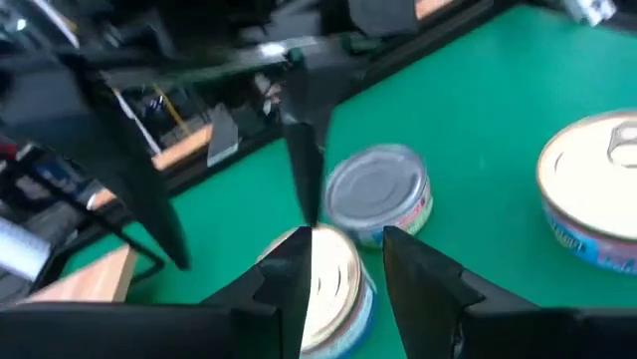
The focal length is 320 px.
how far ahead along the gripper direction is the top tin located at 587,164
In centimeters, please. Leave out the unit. 7.0
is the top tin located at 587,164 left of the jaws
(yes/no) No.
